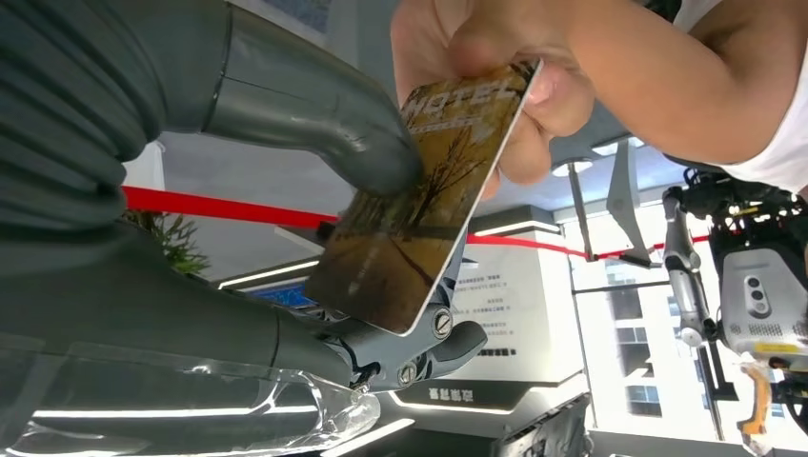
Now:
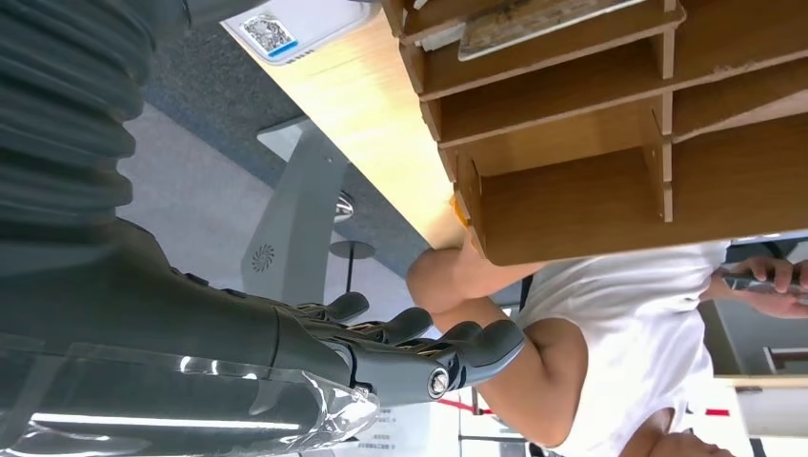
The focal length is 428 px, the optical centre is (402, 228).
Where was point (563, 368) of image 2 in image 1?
[773, 33]
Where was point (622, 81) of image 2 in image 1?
out of view
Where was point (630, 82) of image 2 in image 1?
out of view
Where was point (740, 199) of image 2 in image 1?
out of view
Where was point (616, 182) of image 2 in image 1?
out of view
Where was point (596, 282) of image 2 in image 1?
out of view
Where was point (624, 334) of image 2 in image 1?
out of view
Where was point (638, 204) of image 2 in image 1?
out of view
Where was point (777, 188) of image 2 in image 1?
out of view
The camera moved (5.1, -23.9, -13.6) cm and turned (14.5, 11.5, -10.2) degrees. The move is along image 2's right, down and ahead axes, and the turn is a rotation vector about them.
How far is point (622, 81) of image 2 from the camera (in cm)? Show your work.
Match in image 1: out of view, so can't triangulate
Depth by eye ≈ 18.5 cm
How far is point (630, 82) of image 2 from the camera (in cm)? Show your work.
Match in image 1: out of view, so can't triangulate
Depth by eye ≈ 18.3 cm
